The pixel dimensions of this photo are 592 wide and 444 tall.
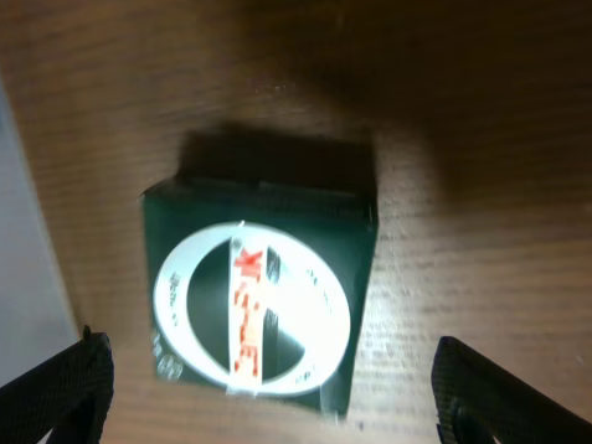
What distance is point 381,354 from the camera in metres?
0.139

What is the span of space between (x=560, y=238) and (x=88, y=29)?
0.478 ft

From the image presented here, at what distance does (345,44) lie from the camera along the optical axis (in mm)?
104

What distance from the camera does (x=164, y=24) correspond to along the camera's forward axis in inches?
4.26

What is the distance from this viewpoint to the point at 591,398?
13.3cm

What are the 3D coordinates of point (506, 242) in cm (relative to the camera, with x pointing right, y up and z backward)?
(6.0, -0.6, -11.8)

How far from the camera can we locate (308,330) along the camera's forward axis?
106 mm

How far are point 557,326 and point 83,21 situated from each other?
0.545 feet

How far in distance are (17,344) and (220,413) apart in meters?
0.093

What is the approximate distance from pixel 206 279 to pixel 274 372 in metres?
0.032

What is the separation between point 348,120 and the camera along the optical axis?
0.365 ft

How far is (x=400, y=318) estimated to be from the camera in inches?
5.21

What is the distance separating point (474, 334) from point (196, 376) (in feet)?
0.286

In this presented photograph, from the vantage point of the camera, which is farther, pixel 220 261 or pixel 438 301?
pixel 438 301

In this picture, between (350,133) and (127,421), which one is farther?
(127,421)

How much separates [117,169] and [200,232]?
47 millimetres

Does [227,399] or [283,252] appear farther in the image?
[227,399]

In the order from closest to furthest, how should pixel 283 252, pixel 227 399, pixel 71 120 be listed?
pixel 283 252 → pixel 71 120 → pixel 227 399

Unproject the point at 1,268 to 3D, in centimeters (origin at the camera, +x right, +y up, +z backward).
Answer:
(-11.6, -1.8, -15.1)

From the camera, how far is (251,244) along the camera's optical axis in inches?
3.93

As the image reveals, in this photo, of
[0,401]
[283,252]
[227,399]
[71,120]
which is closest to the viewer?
[0,401]

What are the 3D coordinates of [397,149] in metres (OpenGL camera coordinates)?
(0.028, 0.020, -0.112)

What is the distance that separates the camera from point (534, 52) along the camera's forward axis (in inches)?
3.90
